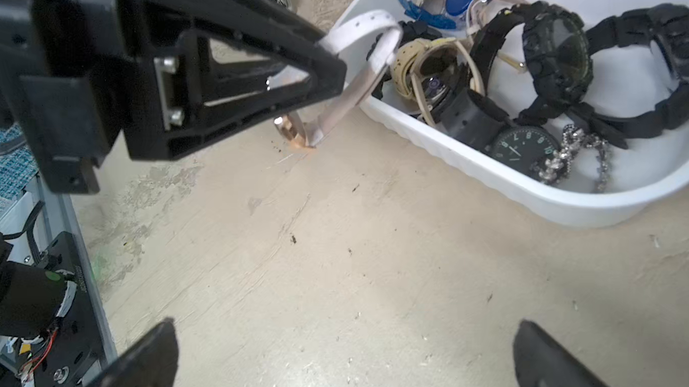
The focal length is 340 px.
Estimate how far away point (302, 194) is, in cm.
31.1
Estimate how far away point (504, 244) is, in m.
0.219
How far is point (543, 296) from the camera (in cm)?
19.7
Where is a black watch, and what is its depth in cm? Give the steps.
Position in the image: (478, 123)
Endpoints: (447, 104), (545, 160)
Size in the image = sqrt((545 - 447)**2 + (160 - 104)**2) = 113 px
True size ~ 6.9 cm
Depth = focal length * true size / size in the image = 340 * 6.9 / 113 = 20.8 cm
